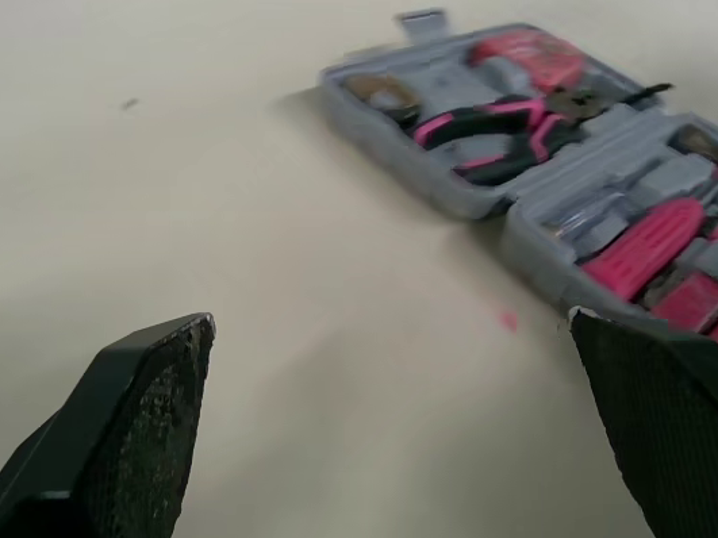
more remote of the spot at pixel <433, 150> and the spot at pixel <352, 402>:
spot at pixel <433, 150>
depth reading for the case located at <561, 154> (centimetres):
26.4
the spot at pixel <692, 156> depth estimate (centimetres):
29.2
